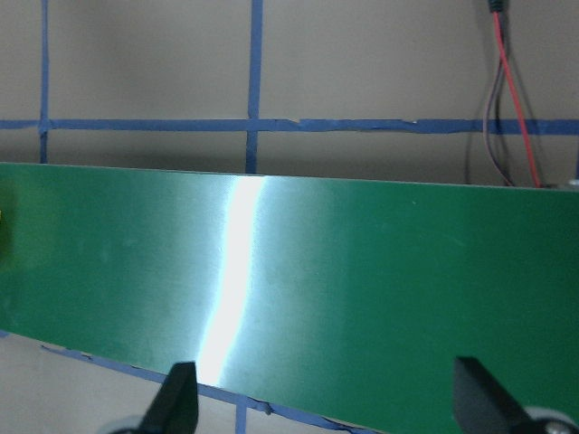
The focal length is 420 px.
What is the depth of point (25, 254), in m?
0.367
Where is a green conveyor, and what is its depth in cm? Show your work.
Pixel: (328, 297)
Edge pixels: (283, 404), (295, 178)
Size in the image = √((295 − 283)² + (404 − 178)²) = 226 px
Real size ≈ 14.7 cm
Distance = focal length × real size ÷ size in the image = 420 × 14.7 ÷ 226 = 27.3 cm
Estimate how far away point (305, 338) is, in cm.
26.6
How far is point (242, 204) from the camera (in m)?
0.279
